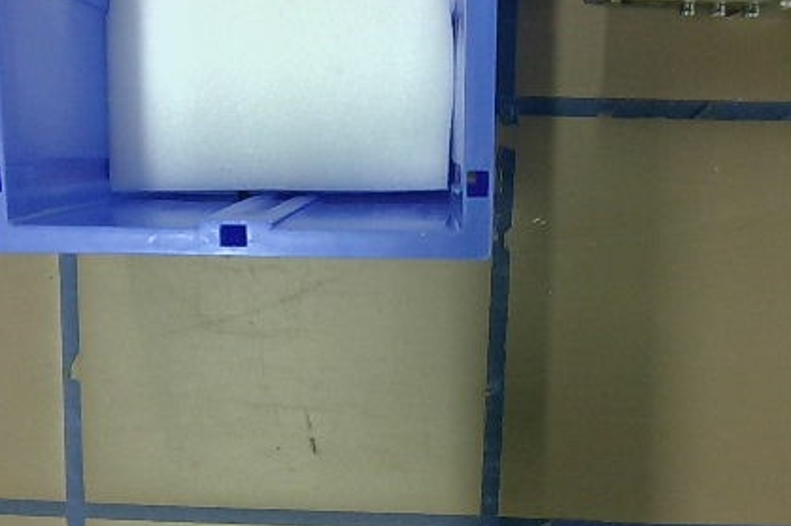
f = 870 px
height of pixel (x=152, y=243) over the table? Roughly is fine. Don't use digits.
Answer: Fourteen centimetres.
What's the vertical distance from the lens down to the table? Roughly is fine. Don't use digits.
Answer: Forty-seven centimetres.
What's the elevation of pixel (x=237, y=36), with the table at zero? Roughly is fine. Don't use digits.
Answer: Three centimetres.
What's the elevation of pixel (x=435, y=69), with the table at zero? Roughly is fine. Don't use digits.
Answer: Three centimetres.
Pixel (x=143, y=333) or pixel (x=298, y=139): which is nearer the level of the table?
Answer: Pixel (x=143, y=333).
